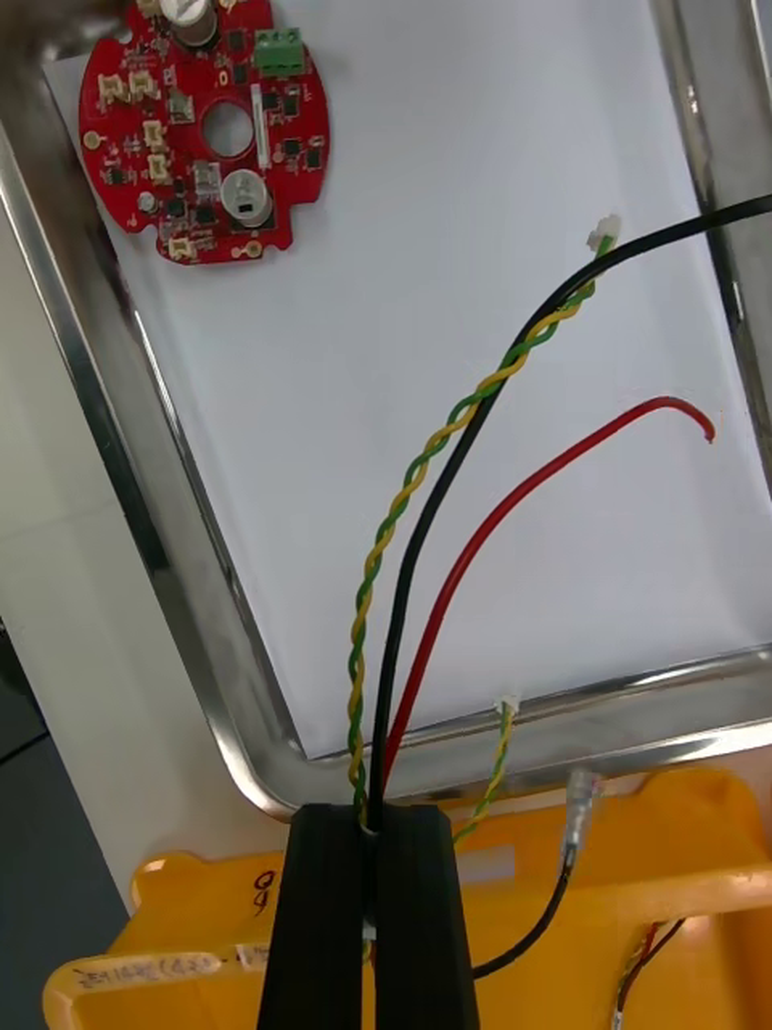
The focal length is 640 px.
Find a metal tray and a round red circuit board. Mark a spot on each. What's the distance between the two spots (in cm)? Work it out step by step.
Metal tray: at (143, 530), depth ≈ 24.2 cm
Round red circuit board: at (203, 139), depth ≈ 22.9 cm
Gap across the image ≈ 14.5 cm
Depth gap = 24.2 - 22.9 = 1.3 cm
Total distance = √(gap across the image² + depth gap²) = √(14.5² + 1.3²) = 14.6 cm
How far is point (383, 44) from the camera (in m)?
0.22
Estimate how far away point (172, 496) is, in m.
0.25
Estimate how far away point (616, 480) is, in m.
0.24
